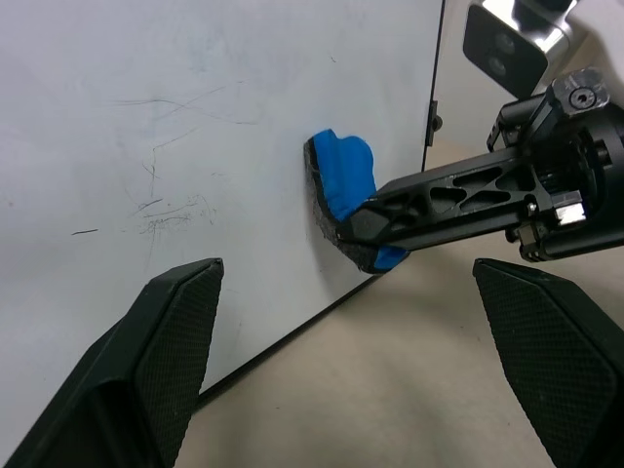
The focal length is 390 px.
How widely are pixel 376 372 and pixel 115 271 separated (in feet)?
0.412

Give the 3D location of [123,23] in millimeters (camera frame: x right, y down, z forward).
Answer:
(-48, -54, 96)

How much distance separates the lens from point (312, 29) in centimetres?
14.6

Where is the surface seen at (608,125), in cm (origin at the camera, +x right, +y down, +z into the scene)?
(9.2, -3.4, 11.8)

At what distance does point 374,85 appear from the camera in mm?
187

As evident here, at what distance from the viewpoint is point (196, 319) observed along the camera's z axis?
0.271 ft

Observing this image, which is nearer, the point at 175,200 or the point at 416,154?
the point at 175,200

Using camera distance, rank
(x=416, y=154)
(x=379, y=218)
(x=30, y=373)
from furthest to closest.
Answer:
(x=416, y=154), (x=379, y=218), (x=30, y=373)

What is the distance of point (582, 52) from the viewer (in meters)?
0.129

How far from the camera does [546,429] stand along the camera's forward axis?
0.237 feet

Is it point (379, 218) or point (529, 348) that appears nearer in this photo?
point (529, 348)

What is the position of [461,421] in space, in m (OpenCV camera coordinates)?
(0.064, 0.080, 0.163)

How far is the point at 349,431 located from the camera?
0.507ft

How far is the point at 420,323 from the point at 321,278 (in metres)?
0.067

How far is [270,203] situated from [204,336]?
2.99 inches

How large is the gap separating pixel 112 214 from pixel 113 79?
0.036 meters

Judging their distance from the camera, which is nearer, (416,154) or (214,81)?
(214,81)

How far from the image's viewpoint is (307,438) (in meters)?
0.149

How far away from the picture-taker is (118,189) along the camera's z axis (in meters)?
0.107

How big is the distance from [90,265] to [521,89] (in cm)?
16.5

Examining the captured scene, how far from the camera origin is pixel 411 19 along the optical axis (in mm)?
195

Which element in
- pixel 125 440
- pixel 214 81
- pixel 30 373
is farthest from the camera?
pixel 214 81

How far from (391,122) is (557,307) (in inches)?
6.13
